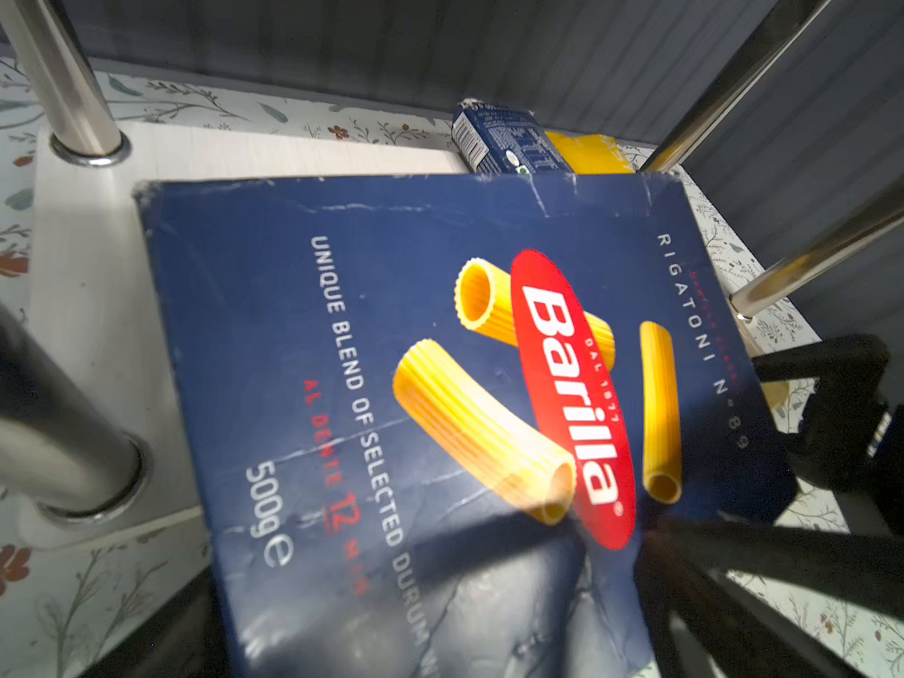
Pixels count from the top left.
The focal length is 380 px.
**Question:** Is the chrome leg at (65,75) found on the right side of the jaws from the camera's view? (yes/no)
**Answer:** No.

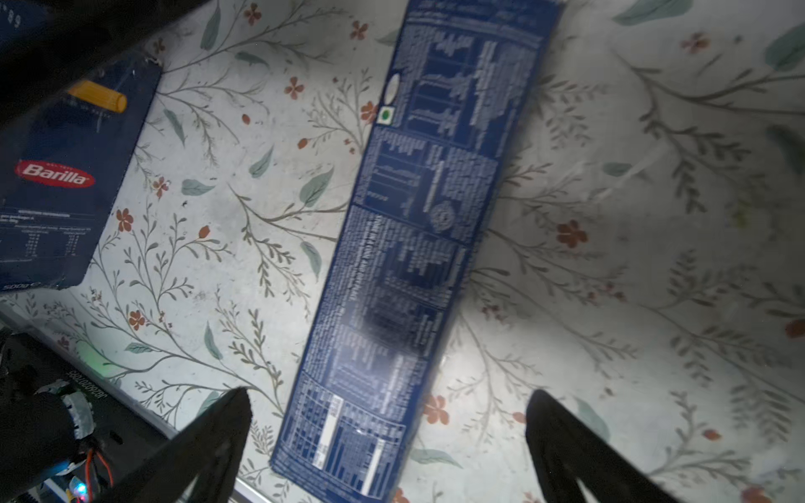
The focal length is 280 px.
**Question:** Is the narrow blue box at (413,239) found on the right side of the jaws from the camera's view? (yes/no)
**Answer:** Yes.

